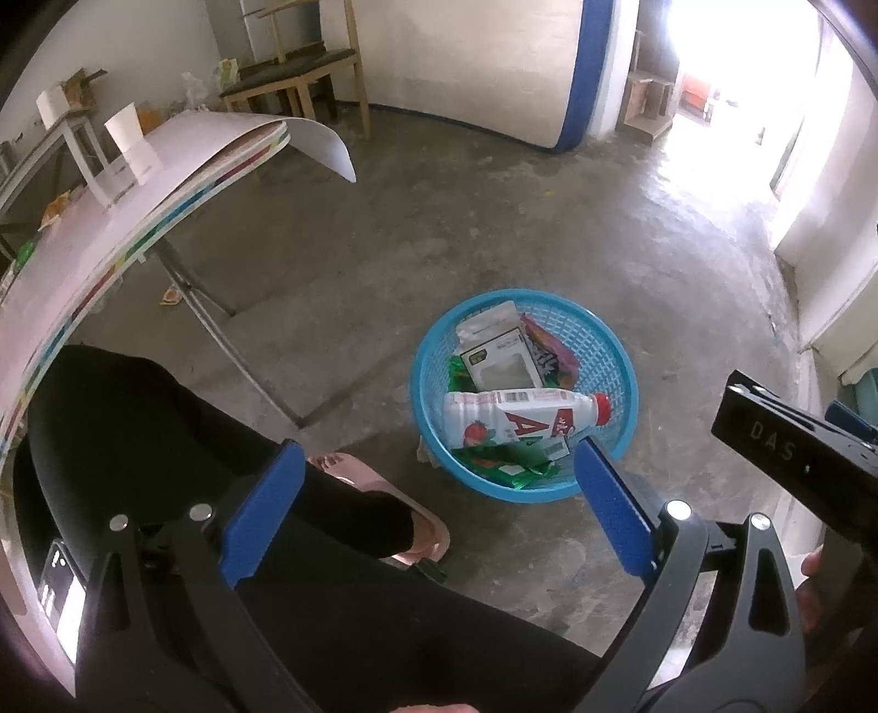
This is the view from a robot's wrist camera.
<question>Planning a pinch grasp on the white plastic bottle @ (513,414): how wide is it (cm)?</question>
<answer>6</answer>
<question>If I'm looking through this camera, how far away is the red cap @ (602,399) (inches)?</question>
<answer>15</answer>
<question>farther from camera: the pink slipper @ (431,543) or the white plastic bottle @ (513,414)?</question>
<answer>pink slipper</answer>
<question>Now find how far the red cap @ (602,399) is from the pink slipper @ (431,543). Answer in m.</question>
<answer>0.32</answer>
